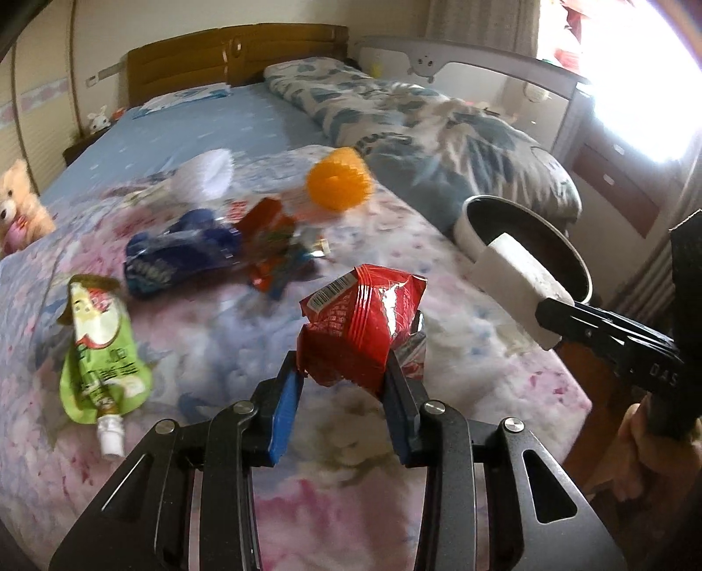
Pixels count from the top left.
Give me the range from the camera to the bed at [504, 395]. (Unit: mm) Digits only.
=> 155
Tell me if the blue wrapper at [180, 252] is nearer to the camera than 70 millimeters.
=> no
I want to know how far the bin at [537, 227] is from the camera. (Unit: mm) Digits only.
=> 321
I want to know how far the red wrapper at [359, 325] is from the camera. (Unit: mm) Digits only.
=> 104
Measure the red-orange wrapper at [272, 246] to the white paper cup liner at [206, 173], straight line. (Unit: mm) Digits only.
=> 145
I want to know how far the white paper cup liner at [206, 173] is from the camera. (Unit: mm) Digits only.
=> 254
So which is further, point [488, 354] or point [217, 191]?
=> point [217, 191]
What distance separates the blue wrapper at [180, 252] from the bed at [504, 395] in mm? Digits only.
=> 254
